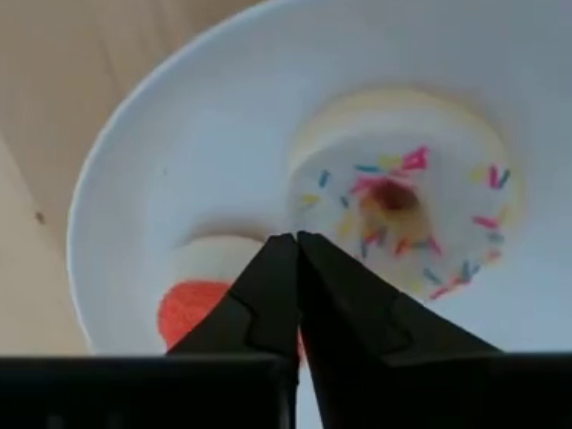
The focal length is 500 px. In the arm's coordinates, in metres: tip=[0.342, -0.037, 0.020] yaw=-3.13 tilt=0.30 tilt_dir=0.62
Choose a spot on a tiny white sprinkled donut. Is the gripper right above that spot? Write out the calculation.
Tiny white sprinkled donut: at (409, 191)
Going straight down, the gripper lands at: (302, 197)
Gap right in the image ≈ 0.025 m
Gap up in the image ≈ 0.005 m
Image right, in the arm's axes = (cos(yaw), sin(yaw)) = (cos(-3.13), sin(-3.13)) = (-1.000, -0.012)
Image up, in the arm's axes = (-sin(yaw), cos(yaw)) = (0.012, -1.000)
Move = gap right · image right + gap up · image up = 0.025 · (-1.000, -0.012) + 0.005 · (0.012, -1.000) = (-0.025, -0.005) m
Goal = tip + move = (0.342, -0.037) + (-0.025, -0.005) = (0.317, -0.042) m
Length of the move = √((-0.025)² + (-0.005)²) = 0.025 m
Lined up (within 0.02 m)? 0.025 ≥ 0.02, so no
